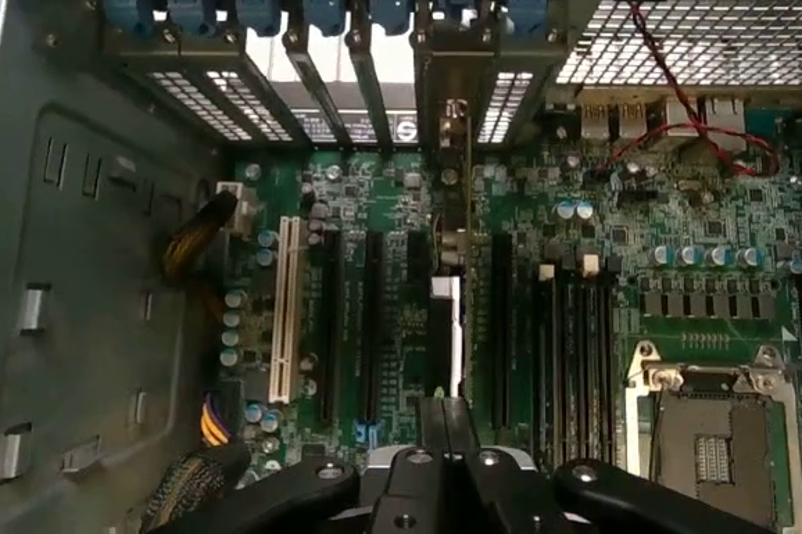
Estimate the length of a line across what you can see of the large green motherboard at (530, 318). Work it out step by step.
Real span ≈ 27.0 cm
Edges: (228, 295), (799, 340)
Span in the image = sqrt((799 - 228)^2 + (340 - 295)^2) = 573 px
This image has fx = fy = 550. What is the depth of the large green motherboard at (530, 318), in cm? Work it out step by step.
Distance from the camera = focal length * real span / span in the image = 550 * 27.0 / 573 = 25.9 cm
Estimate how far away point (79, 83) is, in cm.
16.9
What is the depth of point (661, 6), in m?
0.177
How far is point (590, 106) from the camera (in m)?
0.260
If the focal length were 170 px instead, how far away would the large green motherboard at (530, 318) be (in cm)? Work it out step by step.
Distance from the camera = focal length * real span / span in the image = 170 * 27.0 / 573 = 8.0 cm
